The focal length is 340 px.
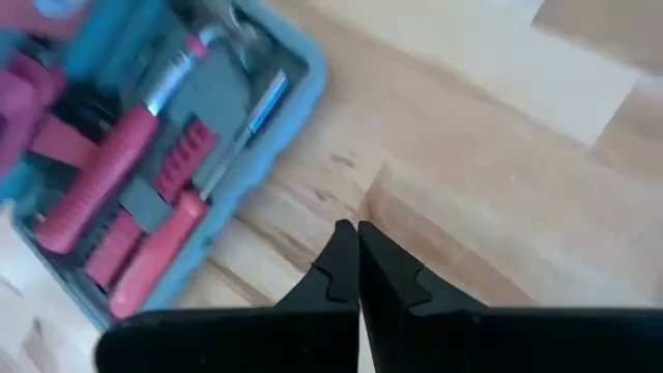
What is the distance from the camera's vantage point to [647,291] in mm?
145

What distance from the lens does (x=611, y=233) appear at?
0.150 meters

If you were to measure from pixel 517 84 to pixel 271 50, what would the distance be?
0.413 ft

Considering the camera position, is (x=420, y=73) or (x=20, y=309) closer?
(x=420, y=73)

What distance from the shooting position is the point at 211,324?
0.115 feet

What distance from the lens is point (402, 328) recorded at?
66 mm

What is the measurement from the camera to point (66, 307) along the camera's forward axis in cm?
23.4

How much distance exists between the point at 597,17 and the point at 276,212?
18.4cm

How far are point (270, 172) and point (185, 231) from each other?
0.057m

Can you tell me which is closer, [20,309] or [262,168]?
[262,168]

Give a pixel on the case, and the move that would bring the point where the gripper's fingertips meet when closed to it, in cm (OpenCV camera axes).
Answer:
(236, 178), offset (-6.1, -2.3, 7.1)

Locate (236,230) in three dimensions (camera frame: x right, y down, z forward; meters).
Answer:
(-0.056, 0.026, 0.201)

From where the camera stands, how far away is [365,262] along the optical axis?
0.285ft

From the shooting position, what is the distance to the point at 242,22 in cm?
18.6

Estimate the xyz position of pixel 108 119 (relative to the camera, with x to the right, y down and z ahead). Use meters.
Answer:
(-0.138, -0.042, 0.206)

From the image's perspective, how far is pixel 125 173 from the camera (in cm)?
20.1

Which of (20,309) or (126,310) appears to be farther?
(20,309)

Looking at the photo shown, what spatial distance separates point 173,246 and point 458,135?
0.164 m
